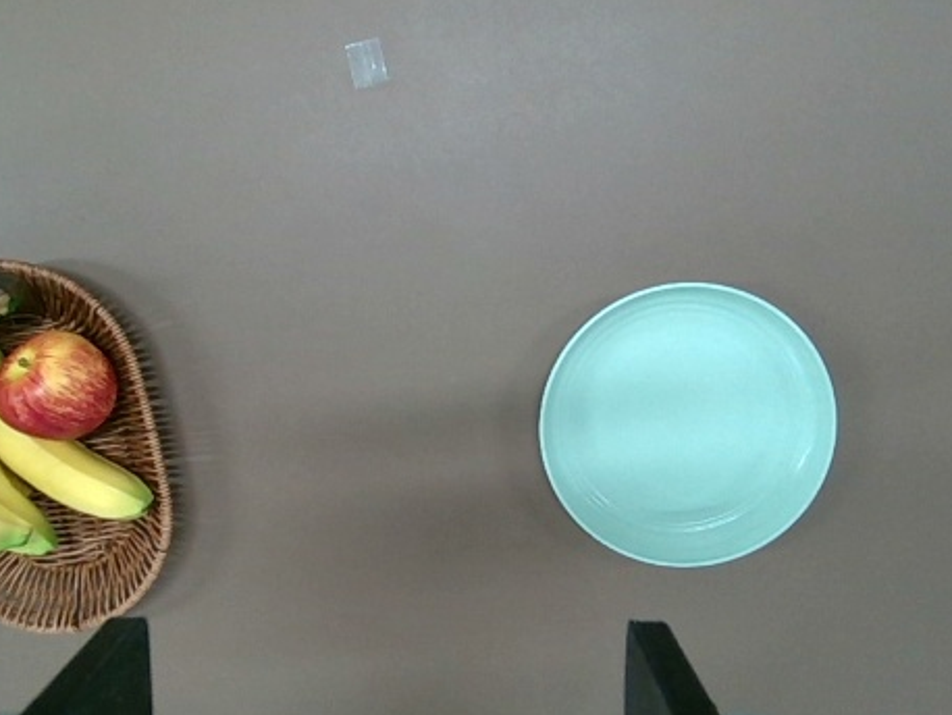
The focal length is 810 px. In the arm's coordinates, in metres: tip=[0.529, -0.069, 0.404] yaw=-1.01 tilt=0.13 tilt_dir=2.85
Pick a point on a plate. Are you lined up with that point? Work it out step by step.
Plate: at (691, 402)
Going straight down, the gripper lands at: (483, 320)
Error right in the picture ~ 0.144 m
Error up in the picture ~ -0.059 m
Picture right, in the arm's axes = (cos(yaw), sin(yaw)) = (cos(-1.01), sin(-1.01)) = (0.532, -0.847)
Picture up, in the arm's axes = (-sin(yaw), cos(yaw)) = (0.847, 0.532)
Move = error right * picture right + error up * picture up = 0.144 * (0.532, -0.847) + (-0.059) * (0.847, 0.532) = (0.027, -0.153) m
Target = tip + move = (0.529, -0.069) + (0.027, -0.153) = (0.556, -0.222) m
Length of the move = sqrt(0.027**2 + (-0.153)**2) = 0.155 m
Lined up (within 0.02 m)? 0.155 >= 0.02, so no
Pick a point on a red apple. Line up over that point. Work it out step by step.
Red apple: at (53, 387)
Going straight down, the gripper lands at: (483, 320)
Error right in the picture ~ -0.278 m
Error up in the picture ~ -0.031 m
Picture right, in the arm's axes = (cos(yaw), sin(yaw)) = (cos(-1.01), sin(-1.01)) = (0.532, -0.847)
Picture up, in the arm's axes = (-sin(yaw), cos(yaw)) = (0.847, 0.532)
Move = error right * picture right + error up * picture up = -0.278 * (0.532, -0.847) + (-0.031) * (0.847, 0.532) = (-0.174, 0.219) m
Target = tip + move = (0.529, -0.069) + (-0.174, 0.219) = (0.355, 0.150) m
Length of the move = sqrt((-0.174)**2 + 0.219**2) = 0.280 m
Lined up already (within 0.02 m)? 0.280 >= 0.02, so no
